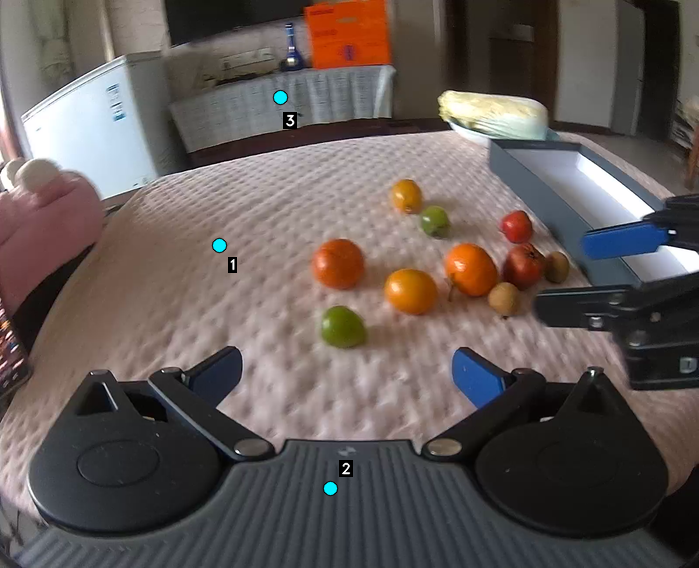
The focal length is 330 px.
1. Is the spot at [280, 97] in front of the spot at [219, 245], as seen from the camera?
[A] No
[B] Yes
[A] No
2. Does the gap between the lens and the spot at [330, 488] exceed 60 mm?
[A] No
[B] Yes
[A] No
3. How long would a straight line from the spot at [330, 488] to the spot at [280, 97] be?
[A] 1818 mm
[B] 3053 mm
[A] 1818 mm
